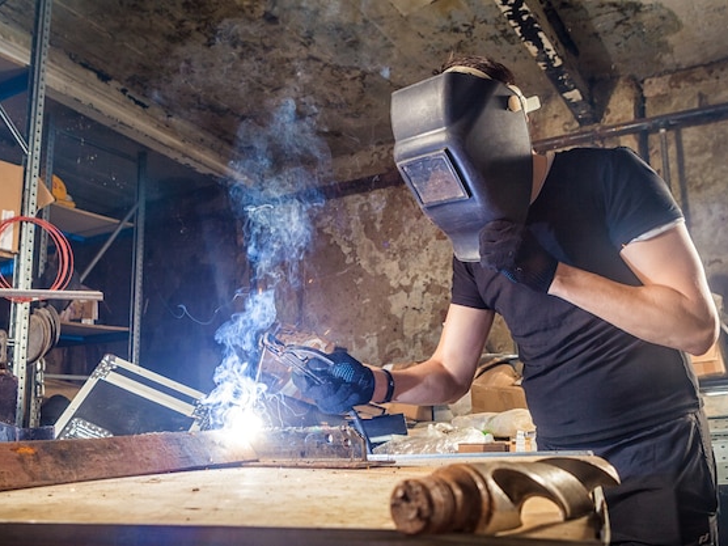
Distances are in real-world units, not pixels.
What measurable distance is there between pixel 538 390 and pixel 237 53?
3071 mm

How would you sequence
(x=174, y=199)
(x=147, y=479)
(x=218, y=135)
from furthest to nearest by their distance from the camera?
(x=174, y=199), (x=218, y=135), (x=147, y=479)

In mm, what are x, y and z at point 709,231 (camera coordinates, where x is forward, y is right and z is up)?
(3868, 2170, 263)

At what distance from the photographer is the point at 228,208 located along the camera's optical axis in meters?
5.79

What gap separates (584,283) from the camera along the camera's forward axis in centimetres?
130

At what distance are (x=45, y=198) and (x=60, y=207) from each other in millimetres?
785

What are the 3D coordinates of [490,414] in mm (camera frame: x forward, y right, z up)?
(3418, 696, -779)

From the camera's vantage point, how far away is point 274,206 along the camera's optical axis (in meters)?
5.57

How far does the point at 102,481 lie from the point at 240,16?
286 cm

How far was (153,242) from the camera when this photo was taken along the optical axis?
6216 mm

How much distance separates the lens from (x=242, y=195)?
5.71 metres

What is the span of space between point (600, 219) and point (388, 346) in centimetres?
352

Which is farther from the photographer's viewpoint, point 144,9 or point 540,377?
point 144,9

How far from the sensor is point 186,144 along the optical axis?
486cm

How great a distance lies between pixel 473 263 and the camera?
1.73 meters

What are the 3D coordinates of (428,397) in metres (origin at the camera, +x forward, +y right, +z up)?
(1.82, 0.19, -0.36)

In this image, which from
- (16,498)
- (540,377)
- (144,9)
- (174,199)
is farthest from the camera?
(174,199)

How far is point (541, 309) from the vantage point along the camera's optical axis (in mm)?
1494

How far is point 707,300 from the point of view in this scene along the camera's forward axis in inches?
50.9

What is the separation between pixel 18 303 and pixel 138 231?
6.98ft

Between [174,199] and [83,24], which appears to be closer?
[83,24]

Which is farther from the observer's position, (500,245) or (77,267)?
(77,267)

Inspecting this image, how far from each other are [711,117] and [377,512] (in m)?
4.09
